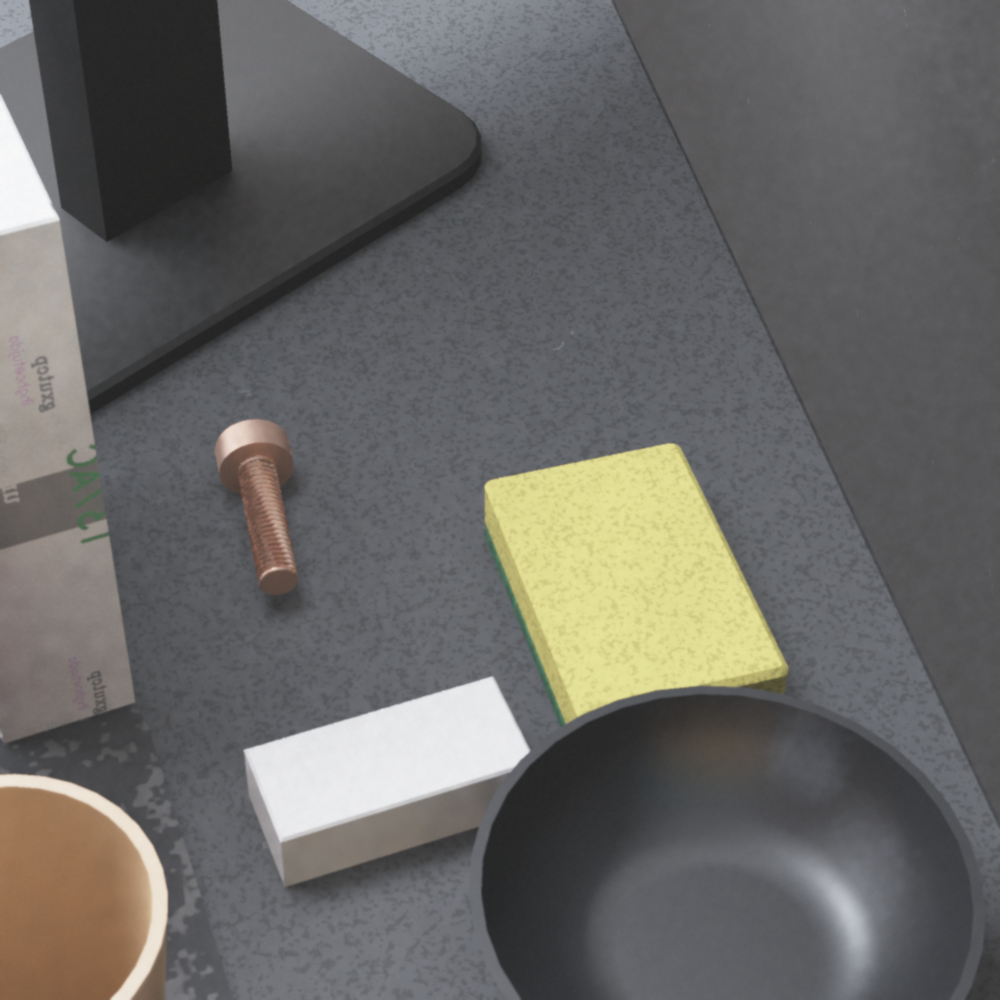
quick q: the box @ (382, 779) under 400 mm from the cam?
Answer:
no
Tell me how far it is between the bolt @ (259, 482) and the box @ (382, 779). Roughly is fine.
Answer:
about 122 mm
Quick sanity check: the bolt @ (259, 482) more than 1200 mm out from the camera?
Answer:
no
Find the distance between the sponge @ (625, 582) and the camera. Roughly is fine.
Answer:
about 684 mm
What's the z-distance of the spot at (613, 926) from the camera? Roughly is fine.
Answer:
about 628 mm
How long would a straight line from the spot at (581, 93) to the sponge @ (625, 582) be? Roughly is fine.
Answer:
about 263 mm
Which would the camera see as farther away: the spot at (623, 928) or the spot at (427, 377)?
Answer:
the spot at (427, 377)
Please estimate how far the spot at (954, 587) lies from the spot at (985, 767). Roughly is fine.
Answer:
about 82 mm
